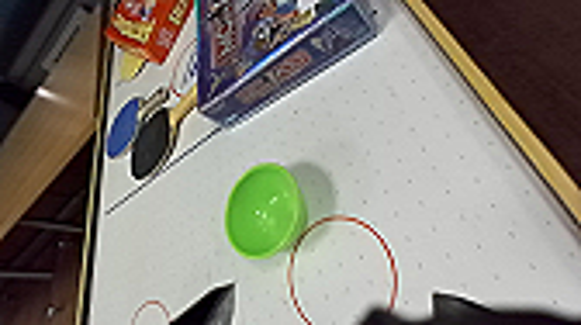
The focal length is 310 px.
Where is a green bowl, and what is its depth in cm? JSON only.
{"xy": [264, 212], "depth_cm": 40.9}
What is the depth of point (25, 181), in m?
1.345
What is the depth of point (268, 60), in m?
0.414
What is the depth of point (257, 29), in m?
0.451
